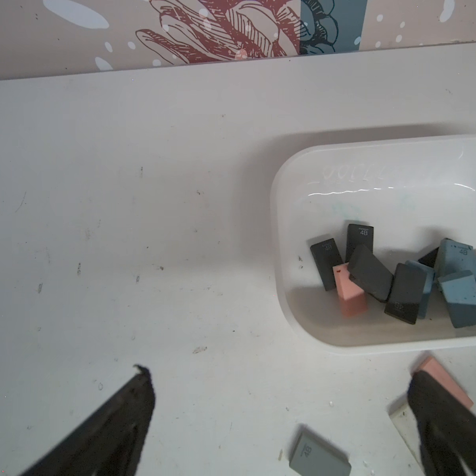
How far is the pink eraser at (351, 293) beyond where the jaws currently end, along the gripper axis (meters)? It's 0.131 m.
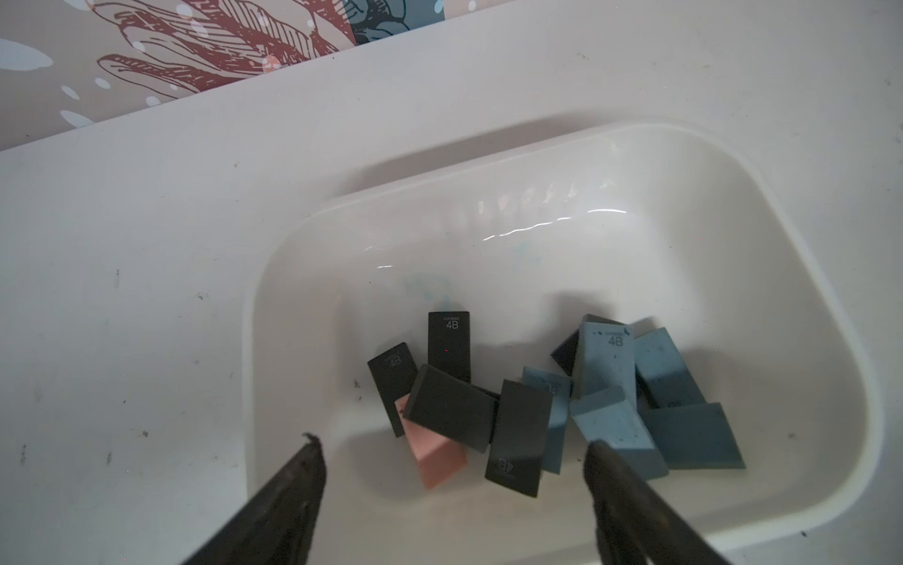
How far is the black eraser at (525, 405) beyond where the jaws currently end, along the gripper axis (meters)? It's 0.050 m.
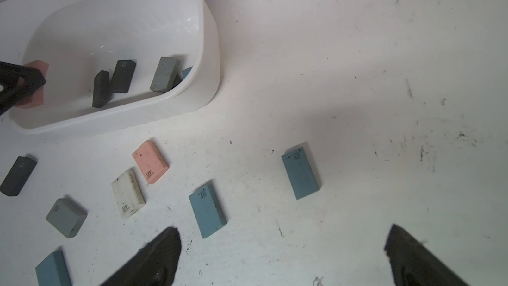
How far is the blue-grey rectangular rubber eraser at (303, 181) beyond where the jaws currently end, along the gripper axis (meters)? It's 0.102 m.
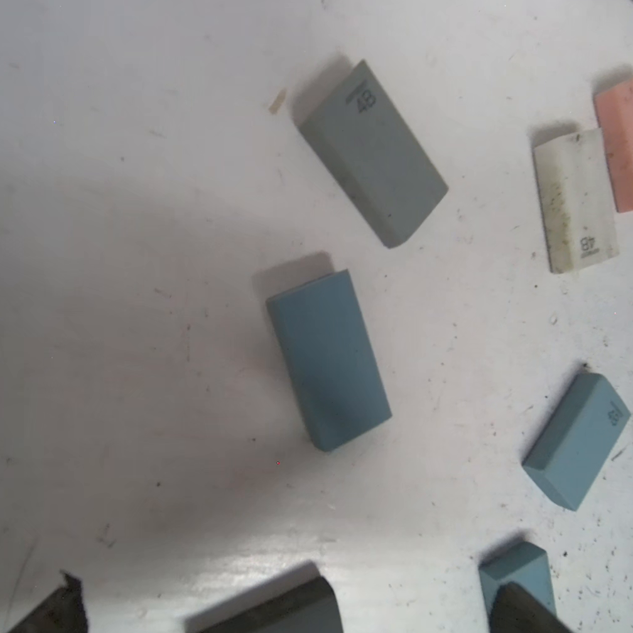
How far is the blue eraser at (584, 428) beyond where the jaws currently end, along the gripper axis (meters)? It's 0.068 m.
